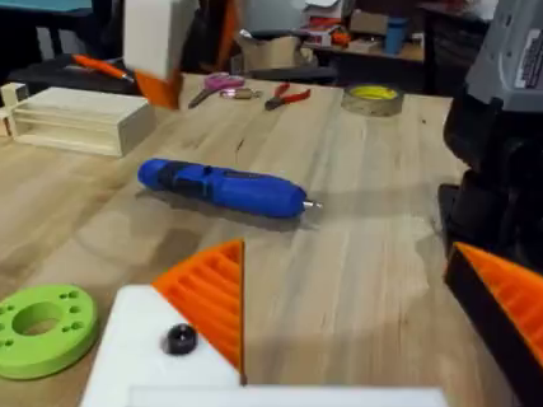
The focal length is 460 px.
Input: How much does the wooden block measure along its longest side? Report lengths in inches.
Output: 8.3 in
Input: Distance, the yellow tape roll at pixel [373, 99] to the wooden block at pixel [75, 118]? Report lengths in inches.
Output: 19.2 in
